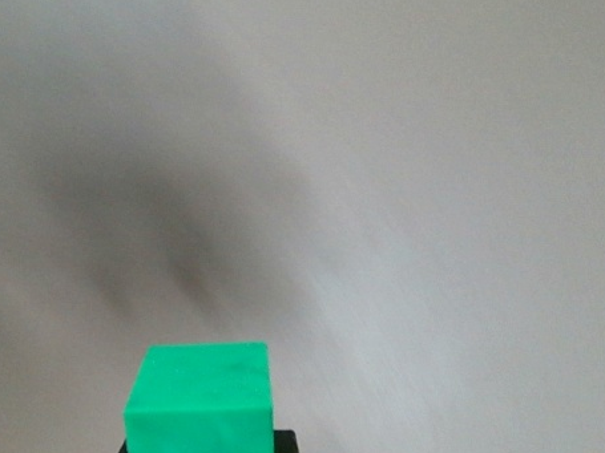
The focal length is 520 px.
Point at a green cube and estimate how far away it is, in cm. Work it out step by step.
Pixel: (198, 407)
Edge pixels: (127, 437), (272, 431)
Span in the image = √((272 - 127)² + (437 - 431)²) = 145 px
Actual span ≈ 3.6 cm
Depth = focal length × actual span / span in the image = 520 × 3.6 / 145 = 12.9 cm
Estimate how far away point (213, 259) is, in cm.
25.9
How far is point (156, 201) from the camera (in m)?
0.257
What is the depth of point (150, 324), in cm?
26.3
